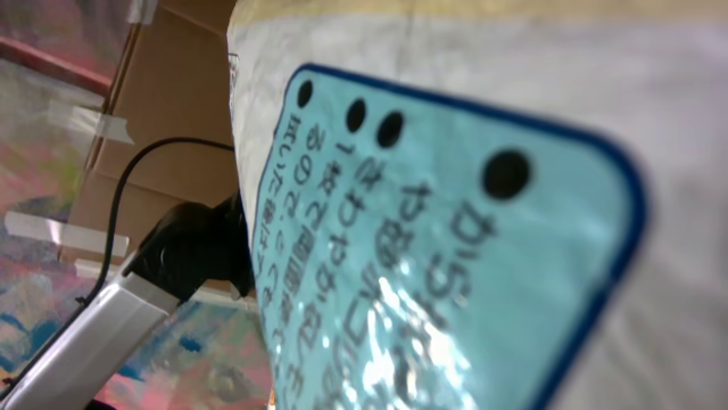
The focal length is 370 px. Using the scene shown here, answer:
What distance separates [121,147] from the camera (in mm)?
808

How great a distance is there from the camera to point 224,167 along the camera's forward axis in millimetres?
896

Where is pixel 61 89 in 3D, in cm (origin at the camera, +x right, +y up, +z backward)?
(-61.7, 23.5, -75.4)

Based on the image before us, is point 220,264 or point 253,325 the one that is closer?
point 220,264

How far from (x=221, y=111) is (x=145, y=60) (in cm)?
18.1

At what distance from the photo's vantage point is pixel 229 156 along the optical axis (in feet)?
2.94

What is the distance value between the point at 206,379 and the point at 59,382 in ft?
2.65

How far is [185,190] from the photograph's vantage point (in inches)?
34.50

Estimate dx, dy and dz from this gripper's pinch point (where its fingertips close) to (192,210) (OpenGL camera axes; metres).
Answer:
(-0.155, 0.029, -0.246)

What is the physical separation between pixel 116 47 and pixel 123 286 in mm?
684

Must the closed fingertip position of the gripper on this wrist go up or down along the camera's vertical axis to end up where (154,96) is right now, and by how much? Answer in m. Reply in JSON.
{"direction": "up", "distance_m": 0.270}

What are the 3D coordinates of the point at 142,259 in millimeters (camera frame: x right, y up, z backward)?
(-186, -47, -312)

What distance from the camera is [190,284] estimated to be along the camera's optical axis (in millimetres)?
328

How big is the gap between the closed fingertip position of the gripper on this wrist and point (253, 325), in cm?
106.3

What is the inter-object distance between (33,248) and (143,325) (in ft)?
2.30

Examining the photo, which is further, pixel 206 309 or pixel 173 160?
pixel 206 309

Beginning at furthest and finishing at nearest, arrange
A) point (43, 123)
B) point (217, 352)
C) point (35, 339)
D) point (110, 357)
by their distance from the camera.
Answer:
point (217, 352) > point (35, 339) > point (43, 123) > point (110, 357)

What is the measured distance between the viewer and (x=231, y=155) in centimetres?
89.4

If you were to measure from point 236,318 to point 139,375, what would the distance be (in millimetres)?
275

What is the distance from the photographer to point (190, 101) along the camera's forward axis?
83.3 cm

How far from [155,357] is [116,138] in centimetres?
57.5

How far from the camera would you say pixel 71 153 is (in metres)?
0.78

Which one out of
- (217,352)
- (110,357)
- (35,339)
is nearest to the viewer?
(110,357)

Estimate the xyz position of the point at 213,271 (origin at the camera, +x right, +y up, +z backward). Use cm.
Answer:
(-13.3, -6.2, -33.2)

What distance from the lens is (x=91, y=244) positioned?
32.65 inches

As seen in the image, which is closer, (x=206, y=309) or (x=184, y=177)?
(x=184, y=177)
